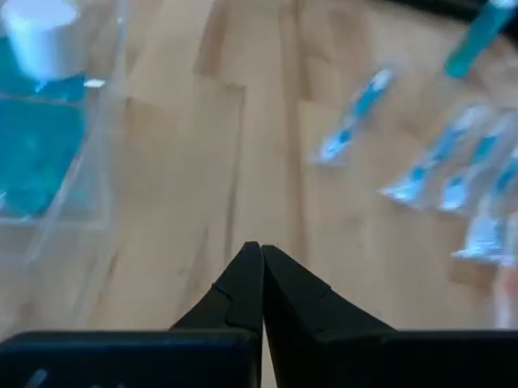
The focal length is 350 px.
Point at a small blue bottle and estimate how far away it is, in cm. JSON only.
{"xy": [490, 26], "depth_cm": 32.2}
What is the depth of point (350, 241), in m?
0.181
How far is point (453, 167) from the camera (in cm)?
24.8
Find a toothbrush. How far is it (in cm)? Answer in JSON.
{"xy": [335, 144], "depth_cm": 22.6}
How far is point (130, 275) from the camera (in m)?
0.145
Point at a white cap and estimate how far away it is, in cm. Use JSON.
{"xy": [42, 22], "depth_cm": 10.2}
